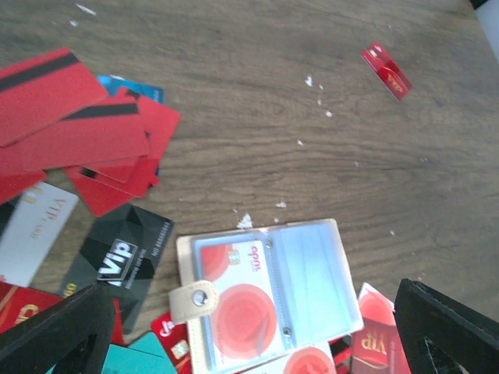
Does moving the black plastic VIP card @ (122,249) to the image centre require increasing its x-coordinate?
yes
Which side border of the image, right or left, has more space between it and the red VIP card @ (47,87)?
right
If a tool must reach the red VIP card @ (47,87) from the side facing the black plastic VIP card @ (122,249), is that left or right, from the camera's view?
right
